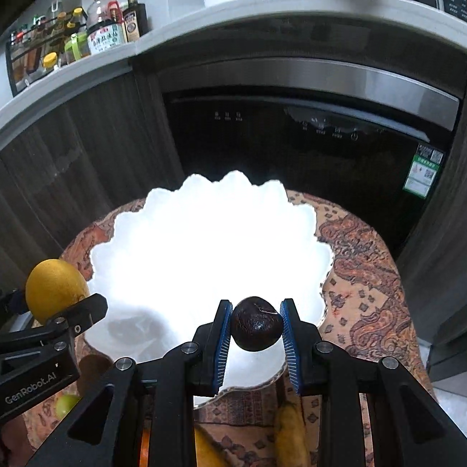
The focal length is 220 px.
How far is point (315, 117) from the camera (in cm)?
29.9
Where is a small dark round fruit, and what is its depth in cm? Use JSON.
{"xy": [257, 328], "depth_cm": 10.5}
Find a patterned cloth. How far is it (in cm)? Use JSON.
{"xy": [357, 273], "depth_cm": 25.9}
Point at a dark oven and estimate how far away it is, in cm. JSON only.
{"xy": [306, 137], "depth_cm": 33.5}
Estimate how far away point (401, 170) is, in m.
0.275
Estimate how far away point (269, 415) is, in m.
0.169
